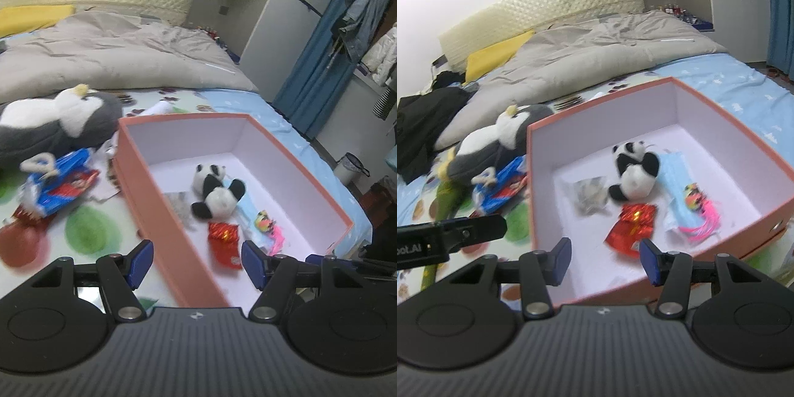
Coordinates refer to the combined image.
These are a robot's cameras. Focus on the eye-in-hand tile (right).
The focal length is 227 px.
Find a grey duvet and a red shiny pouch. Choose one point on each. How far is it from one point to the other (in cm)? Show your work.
Grey duvet: pixel (595, 58), depth ~ 66.3 cm
Red shiny pouch: pixel (631, 227), depth ~ 32.8 cm
Difference across the image ~ 49.6 cm
Depth difference = 66.3 - 32.8 = 33.5 cm
Straight-line distance = sqrt(difference across the image**2 + depth difference**2) = sqrt(49.6**2 + 33.5**2) = 59.9 cm
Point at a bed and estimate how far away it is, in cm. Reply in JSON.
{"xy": [754, 101], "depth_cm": 48.5}
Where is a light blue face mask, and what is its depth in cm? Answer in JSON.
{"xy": [676, 179], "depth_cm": 37.6}
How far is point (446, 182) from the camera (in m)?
0.48
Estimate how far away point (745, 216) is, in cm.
30.1
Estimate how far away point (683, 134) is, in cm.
45.5
